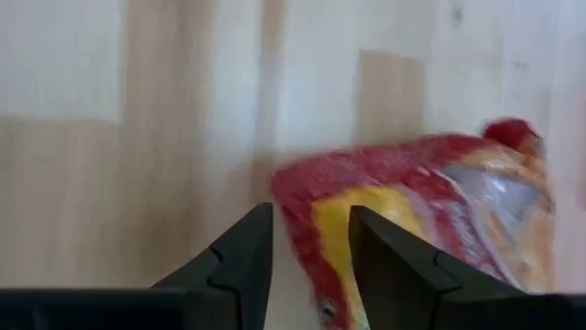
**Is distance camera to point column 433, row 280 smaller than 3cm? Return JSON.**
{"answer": false}

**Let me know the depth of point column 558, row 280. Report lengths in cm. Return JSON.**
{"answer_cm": 21.7}

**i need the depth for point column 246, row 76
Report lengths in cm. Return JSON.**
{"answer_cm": 12.0}

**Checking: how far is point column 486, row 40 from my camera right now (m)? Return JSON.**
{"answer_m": 0.173}

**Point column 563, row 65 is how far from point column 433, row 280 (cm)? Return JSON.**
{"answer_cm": 20.7}

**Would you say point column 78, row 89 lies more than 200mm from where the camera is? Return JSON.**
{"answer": false}

